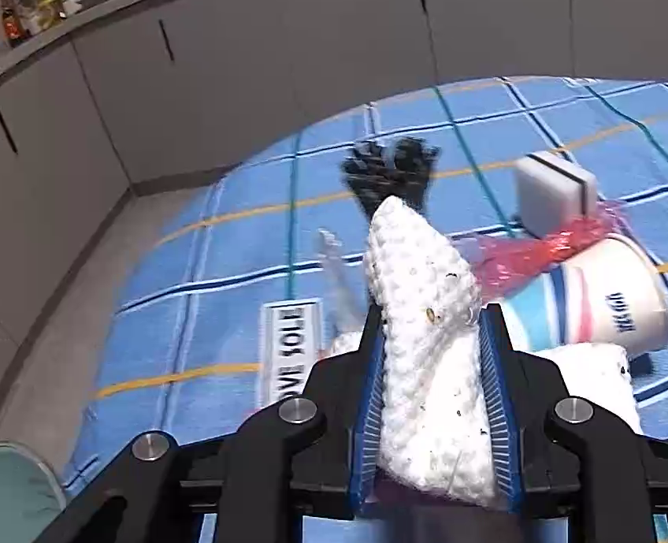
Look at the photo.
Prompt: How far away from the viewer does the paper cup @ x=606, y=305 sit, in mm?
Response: It's roughly 191mm from the lens.

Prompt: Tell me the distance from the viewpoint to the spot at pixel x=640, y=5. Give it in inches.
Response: Depth: 41.8in.

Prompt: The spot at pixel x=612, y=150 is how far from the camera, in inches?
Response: Roughly 13.8in.

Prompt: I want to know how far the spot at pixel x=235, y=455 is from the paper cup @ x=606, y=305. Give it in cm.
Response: That's roughly 17.8cm.

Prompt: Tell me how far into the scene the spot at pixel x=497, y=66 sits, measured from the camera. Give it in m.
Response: Estimated at 1.302m.

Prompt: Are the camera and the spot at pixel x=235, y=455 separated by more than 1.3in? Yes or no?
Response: yes

